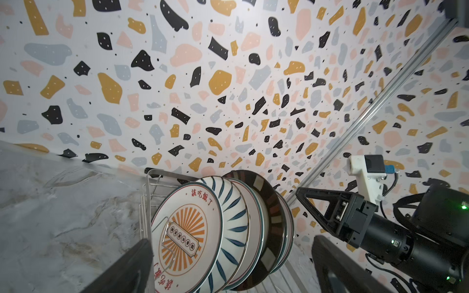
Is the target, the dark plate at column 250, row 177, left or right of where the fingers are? right
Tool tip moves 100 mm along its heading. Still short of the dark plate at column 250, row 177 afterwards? yes
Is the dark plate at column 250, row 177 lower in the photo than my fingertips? no
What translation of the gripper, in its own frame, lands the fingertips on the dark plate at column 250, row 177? right 46 mm, down 128 mm, forward 255 mm
